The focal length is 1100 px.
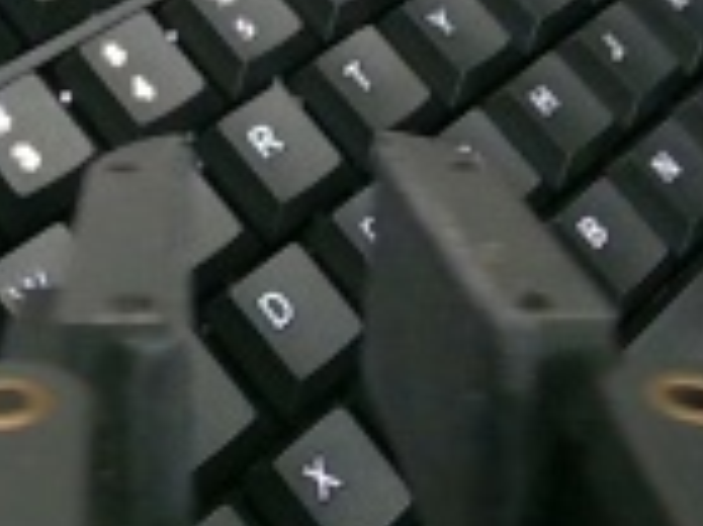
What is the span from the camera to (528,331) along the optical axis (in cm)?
7.9

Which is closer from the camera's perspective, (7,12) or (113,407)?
(113,407)

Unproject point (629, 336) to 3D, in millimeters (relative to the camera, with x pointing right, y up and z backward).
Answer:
(38, -10, -164)

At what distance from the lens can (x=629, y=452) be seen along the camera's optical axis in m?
0.07

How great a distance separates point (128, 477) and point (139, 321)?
1.1cm

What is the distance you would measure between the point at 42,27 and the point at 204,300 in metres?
0.04

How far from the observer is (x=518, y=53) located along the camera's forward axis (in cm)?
17.3

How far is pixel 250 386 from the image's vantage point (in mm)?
137

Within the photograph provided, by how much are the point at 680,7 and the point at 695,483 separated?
136 mm

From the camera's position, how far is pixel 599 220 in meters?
0.16

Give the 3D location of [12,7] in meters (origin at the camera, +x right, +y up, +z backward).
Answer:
(-0.046, 0.034, -0.141)

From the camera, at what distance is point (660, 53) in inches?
7.11

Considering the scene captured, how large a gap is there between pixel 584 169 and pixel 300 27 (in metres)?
0.05

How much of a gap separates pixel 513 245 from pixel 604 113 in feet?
0.29

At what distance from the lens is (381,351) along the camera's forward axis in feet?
0.36

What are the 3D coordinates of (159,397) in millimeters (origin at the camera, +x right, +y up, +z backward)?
(-14, -9, -78)

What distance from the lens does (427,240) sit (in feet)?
0.30

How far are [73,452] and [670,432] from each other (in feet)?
0.12

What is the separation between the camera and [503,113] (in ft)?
0.55
